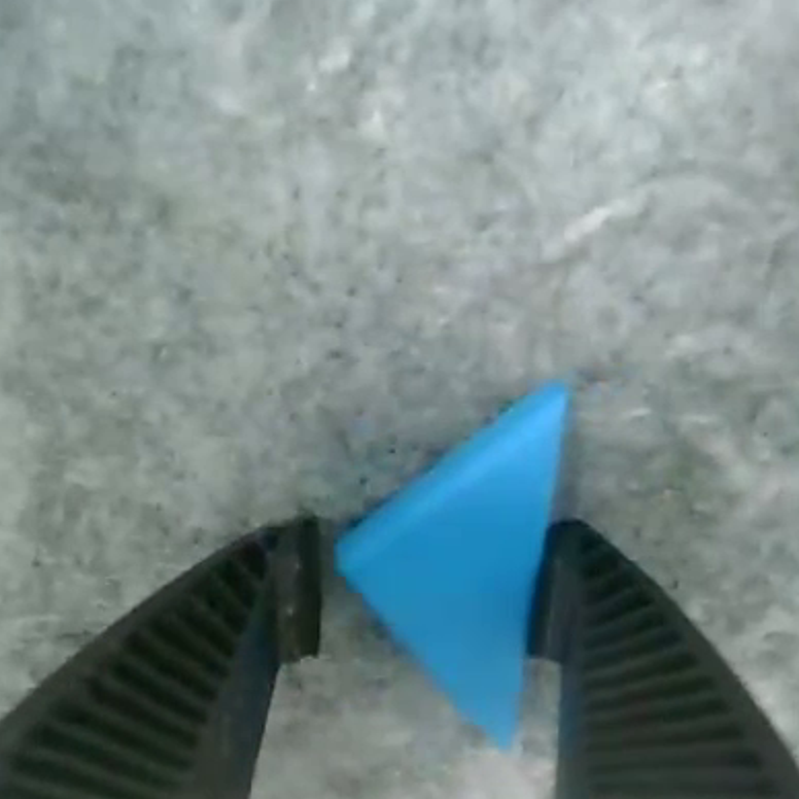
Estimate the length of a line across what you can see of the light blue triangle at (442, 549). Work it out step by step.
Physical span ≈ 2.4 cm
Opposite edges: (347, 534), (538, 566)
Apparent span = √((538 − 347)² + (566 − 534)²) = 194 px
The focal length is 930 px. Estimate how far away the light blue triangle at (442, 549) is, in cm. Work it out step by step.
Depth = focal length × physical span / apparent span = 930 × 2.4 / 194 = 11.5 cm
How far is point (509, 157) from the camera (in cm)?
11.0
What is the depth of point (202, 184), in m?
0.11
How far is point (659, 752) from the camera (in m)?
0.09
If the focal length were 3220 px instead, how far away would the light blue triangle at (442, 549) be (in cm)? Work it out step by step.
Depth = focal length × physical span / apparent span = 3220 × 2.4 / 194 = 39.8 cm
